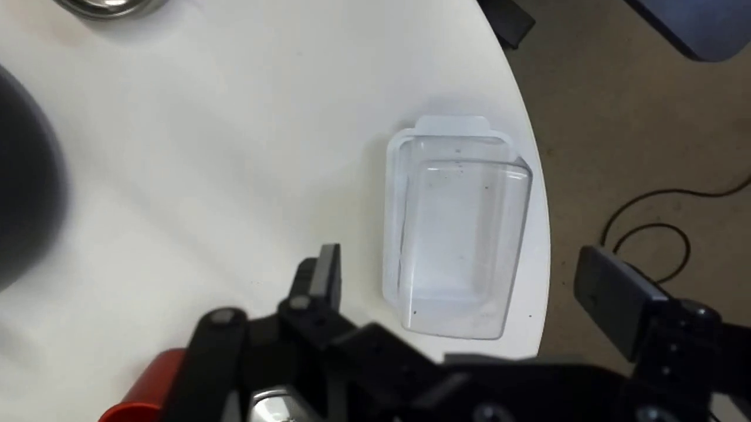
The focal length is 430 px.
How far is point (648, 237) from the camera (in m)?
1.163
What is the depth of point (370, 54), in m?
0.342
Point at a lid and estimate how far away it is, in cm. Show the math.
Position in the image: (457, 172)
Endpoints: (453, 336), (461, 116)
Size in pixels = √((461 − 453)² + (336 − 116)²) = 220 px
True size ≈ 19.6 cm
Depth = focal length × true size ÷ size in pixels = 430 × 19.6 ÷ 220 = 38.3 cm
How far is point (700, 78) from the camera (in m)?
1.033
